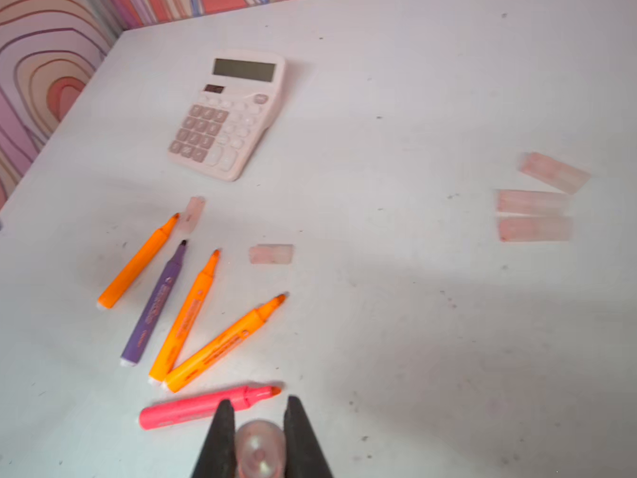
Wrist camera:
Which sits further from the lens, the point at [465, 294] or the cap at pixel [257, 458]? The farther one is the point at [465, 294].
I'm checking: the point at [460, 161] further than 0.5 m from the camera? no
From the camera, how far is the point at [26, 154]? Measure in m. Approximately 0.494 m.
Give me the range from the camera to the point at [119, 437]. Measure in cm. 24.4 cm from the camera.
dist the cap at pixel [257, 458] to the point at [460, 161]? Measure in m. Around 0.282 m, point to point.
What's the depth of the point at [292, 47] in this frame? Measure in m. Somewhere near 0.422 m.
